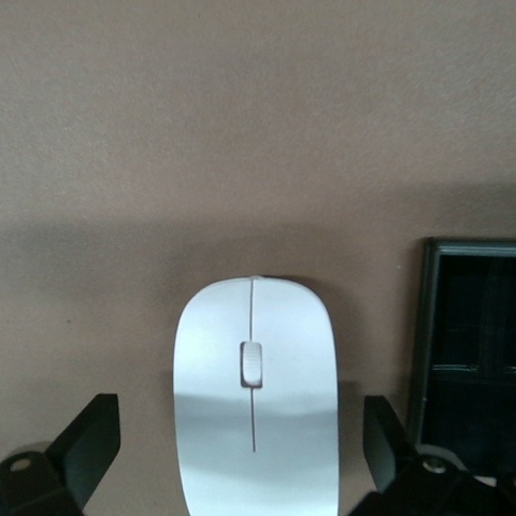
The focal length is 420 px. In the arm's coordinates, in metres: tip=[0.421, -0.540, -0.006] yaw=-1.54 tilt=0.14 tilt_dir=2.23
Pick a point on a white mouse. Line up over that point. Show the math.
White mouse: pixel (256, 391)
Going straight down, the gripper lands at: (241, 420)
Offset right in the picture ≈ 0.011 m
Offset up in the picture ≈ 0.026 m
Picture right, in the arm's axes = (cos(yaw), sin(yaw)) = (cos(-1.54), sin(-1.54)) = (0.031, -1.000)
Picture up, in the arm's axes = (-sin(yaw), cos(yaw)) = (1.000, 0.031)
Move = offset right * picture right + offset up * picture up = 0.011 * (0.031, -1.000) + 0.026 * (1.000, 0.031) = (0.026, -0.010) m
Goal = tip + move = (0.421, -0.540) + (0.026, -0.010) = (0.447, -0.550) m
Distance to move = sqrt(0.026^2 + (-0.010)^2) = 0.028 m
Lined up already (within 0.02 m)? 0.028 >= 0.02, so no
